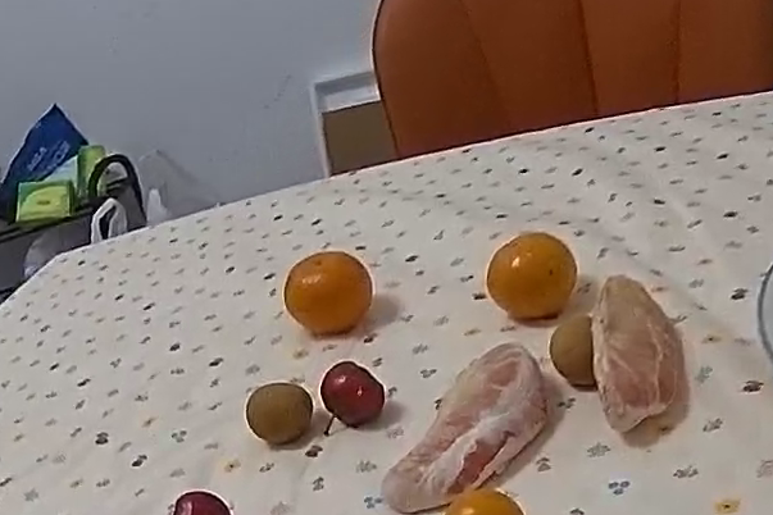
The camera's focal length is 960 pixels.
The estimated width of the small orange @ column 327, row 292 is 4 cm.
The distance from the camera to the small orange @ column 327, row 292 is 45 cm.
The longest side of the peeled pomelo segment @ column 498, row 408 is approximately 8 cm.
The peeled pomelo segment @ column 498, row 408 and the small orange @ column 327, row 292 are 15 cm apart.
